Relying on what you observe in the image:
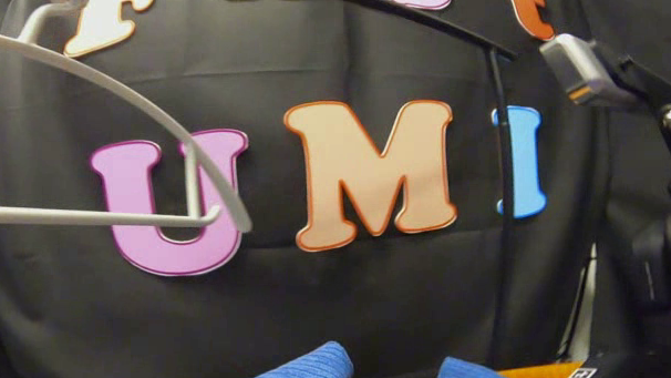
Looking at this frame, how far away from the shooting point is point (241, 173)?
0.556 m

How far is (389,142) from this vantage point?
0.609 metres

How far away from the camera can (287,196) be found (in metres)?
0.570

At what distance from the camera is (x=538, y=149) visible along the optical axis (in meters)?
0.708

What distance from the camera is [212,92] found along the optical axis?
556mm

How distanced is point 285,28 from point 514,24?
22.62 inches

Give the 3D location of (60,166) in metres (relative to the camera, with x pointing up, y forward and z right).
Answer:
(0.063, 0.513, -0.508)

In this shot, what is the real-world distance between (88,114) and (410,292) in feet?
2.358

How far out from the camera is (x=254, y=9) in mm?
571

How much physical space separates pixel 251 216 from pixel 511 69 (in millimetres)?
672

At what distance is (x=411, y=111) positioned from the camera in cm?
61.4

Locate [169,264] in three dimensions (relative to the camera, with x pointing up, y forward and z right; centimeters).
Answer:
(-13.9, 53.5, -27.8)

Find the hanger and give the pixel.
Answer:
(60, 144)

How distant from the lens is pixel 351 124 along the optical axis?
1.918 feet

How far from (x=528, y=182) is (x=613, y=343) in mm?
502
